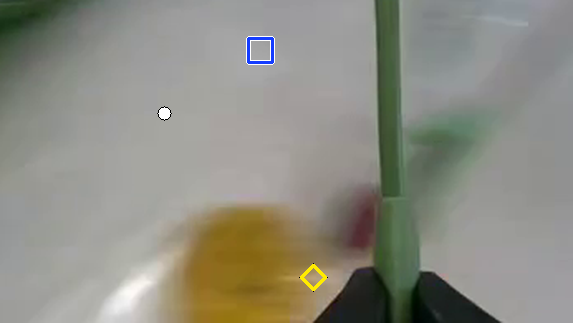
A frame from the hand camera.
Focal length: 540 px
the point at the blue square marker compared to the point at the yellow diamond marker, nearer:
the point at the yellow diamond marker
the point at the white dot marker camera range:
0.343 meters
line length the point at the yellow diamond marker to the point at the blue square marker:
0.158 meters
